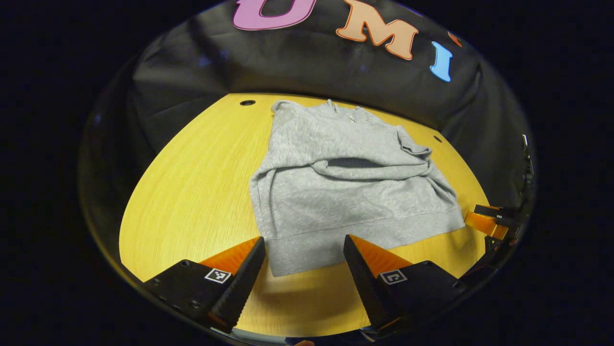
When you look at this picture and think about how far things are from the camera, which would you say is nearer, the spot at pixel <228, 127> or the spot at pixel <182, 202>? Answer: the spot at pixel <182, 202>
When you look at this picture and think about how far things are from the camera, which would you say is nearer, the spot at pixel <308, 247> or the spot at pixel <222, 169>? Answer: the spot at pixel <308, 247>
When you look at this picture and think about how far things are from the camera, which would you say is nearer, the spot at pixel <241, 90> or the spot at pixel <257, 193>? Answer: the spot at pixel <257, 193>
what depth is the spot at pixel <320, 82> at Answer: 46.6 cm
